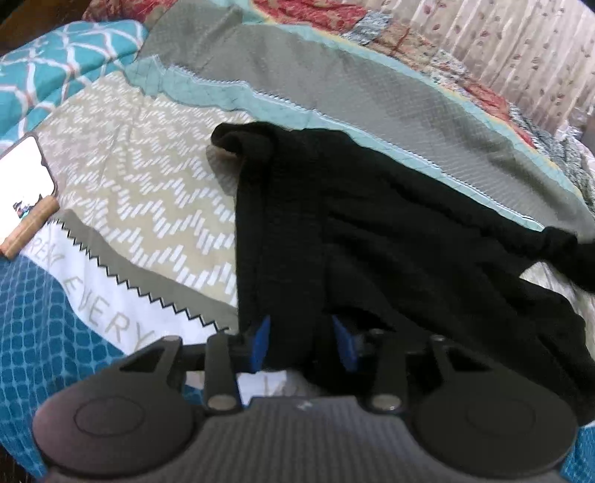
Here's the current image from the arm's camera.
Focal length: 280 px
> Checking: how far is the point at (219, 29) from my camera right now (m)?
0.401
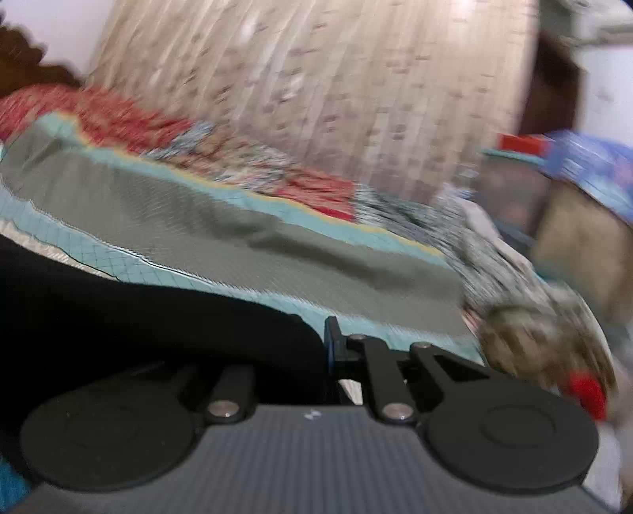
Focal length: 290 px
> Checking: how far is the point at (233, 12) from my camera right now (m)?
1.057
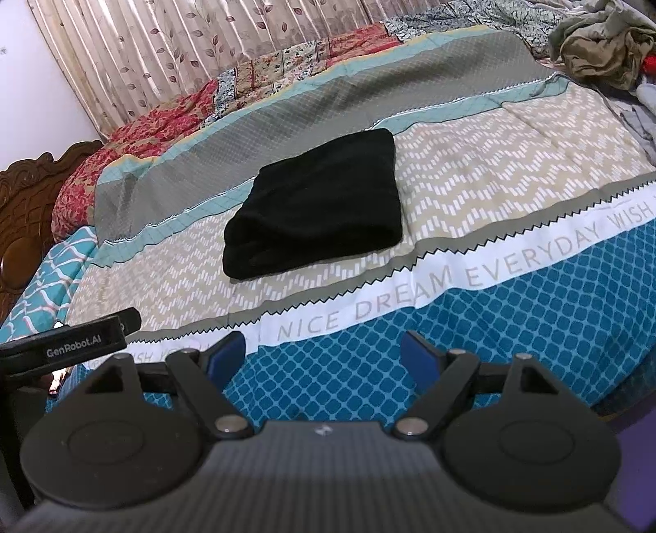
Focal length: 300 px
> Checking: how far is the point at (445, 268) from my camera right now (m)?
0.222
